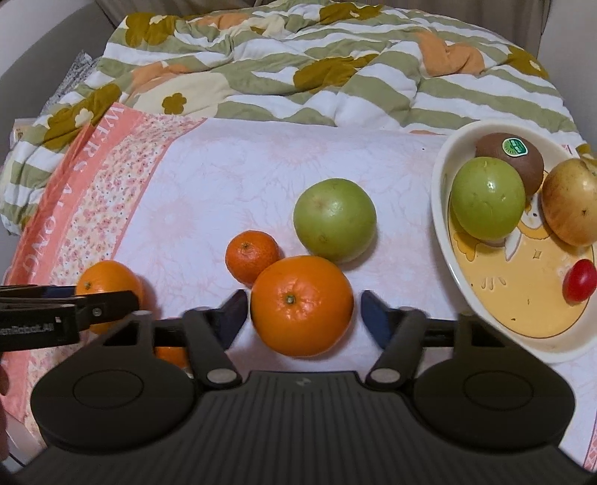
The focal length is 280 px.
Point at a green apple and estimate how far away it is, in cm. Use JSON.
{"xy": [335, 219], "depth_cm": 15.8}
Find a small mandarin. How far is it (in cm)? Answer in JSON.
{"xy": [252, 261], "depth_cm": 16.8}
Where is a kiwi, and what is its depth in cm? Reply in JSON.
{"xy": [513, 157], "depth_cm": 15.7}
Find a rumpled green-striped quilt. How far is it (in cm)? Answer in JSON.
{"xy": [299, 75], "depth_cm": 57.4}
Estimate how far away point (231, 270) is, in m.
0.17
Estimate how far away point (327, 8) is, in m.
0.77
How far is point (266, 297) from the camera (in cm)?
14.3
